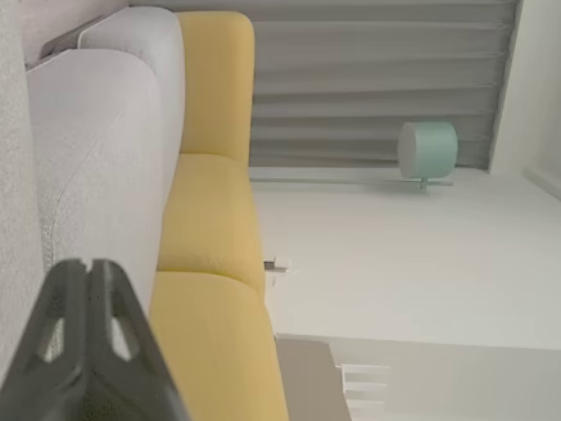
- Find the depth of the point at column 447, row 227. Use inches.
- 121.2 inches, roughly.
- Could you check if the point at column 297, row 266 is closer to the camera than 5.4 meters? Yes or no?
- yes
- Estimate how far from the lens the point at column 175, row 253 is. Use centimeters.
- Roughly 185.4 centimeters.
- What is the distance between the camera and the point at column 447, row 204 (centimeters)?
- I'd say 334.2 centimeters.
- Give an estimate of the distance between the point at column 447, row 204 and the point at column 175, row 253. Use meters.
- About 1.830 meters apart.
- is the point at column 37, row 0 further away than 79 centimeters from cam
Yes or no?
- yes
